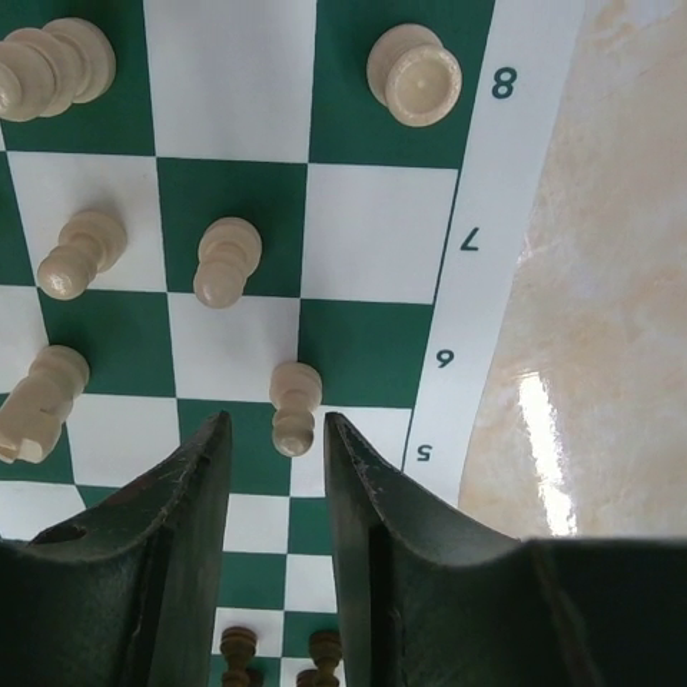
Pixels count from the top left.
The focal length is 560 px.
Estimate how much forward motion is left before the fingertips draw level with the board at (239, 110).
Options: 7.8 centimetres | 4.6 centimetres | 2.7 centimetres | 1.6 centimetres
4.6 centimetres
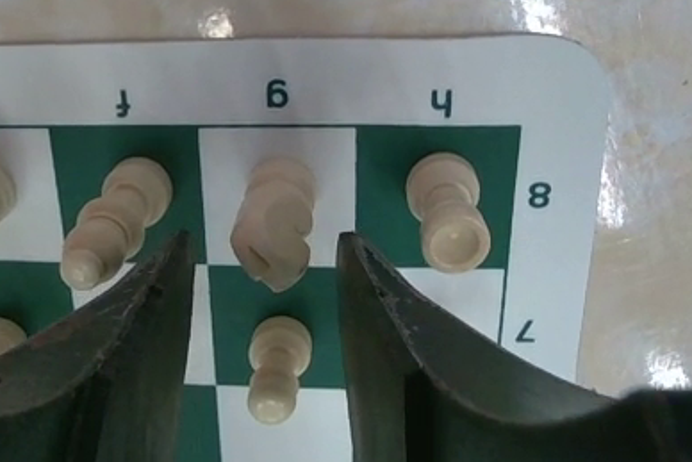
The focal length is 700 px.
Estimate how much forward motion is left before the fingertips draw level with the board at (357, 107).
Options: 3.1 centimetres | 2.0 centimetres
3.1 centimetres
